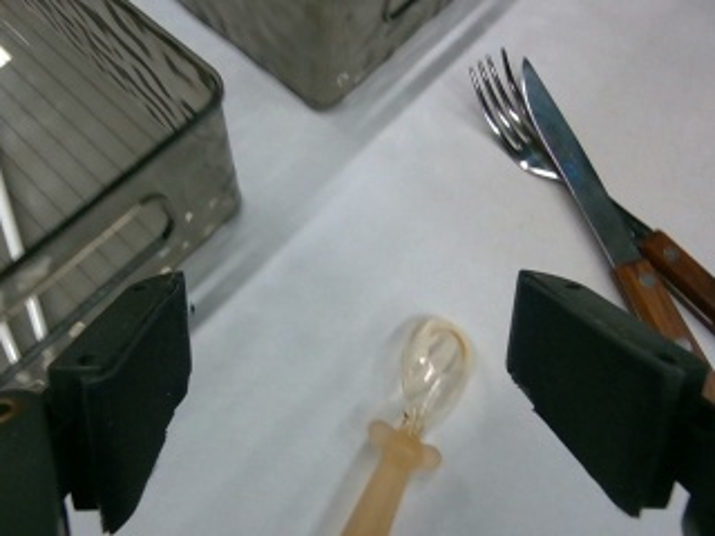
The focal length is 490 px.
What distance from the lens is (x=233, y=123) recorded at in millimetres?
223

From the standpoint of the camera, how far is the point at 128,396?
6.8 cm

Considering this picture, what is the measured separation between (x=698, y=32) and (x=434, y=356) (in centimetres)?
22.5

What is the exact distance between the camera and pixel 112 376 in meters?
0.063

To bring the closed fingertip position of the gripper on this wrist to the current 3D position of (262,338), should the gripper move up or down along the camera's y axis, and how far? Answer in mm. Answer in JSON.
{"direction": "down", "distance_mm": 21}

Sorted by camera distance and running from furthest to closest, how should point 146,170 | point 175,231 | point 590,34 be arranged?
1. point 590,34
2. point 175,231
3. point 146,170

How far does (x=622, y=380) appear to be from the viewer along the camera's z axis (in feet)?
0.249

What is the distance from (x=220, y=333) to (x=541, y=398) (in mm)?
132

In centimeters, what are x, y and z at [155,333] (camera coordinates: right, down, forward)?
(-3.4, 1.1, 7.9)

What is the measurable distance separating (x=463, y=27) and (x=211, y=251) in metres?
0.172

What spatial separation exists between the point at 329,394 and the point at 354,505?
0.041m

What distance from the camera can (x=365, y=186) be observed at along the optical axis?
219 mm

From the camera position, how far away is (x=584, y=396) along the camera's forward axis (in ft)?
0.275

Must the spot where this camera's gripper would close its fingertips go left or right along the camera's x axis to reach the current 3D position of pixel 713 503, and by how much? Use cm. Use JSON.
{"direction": "right", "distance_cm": 4.5}

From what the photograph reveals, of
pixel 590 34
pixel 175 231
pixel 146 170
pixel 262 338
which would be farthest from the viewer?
pixel 590 34

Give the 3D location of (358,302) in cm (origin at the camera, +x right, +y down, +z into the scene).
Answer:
(0.0, 1.4, 20.2)

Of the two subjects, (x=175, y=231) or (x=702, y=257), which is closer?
(x=175, y=231)

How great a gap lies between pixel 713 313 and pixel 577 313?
160mm

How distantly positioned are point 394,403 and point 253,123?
0.140 meters

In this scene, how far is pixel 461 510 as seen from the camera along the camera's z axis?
0.179 metres

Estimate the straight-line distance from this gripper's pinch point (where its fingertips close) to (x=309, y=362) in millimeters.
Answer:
85

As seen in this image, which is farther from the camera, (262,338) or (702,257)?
(702,257)

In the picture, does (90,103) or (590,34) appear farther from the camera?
(590,34)

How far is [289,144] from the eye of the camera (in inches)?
8.76

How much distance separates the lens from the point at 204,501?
171 millimetres

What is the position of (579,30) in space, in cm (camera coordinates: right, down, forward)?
(11.4, -12.3, 26.1)

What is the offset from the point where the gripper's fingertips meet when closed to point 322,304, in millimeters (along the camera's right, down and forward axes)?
(-14, 8, 86)
